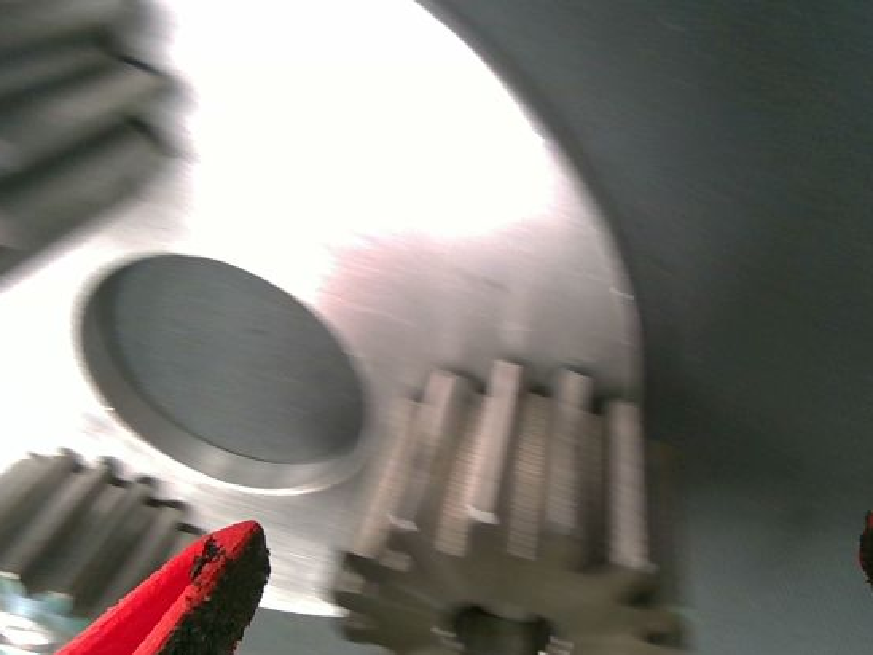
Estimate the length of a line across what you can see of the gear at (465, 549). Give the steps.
True span ≈ 4.1 cm
Opposite edges: (343, 569), (645, 520)
Span in the image = √((645 - 343)² + (569 - 520)²) = 306 px
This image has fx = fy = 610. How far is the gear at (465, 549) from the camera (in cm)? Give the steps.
Depth = focal length × true span / span in the image = 610 × 4.1 / 306 = 8.2 cm
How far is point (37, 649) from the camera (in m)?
0.11
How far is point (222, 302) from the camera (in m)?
0.10
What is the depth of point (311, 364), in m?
0.11
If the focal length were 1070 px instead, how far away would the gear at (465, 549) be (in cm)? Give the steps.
Depth = focal length × true span / span in the image = 1070 × 4.1 / 306 = 14.3 cm
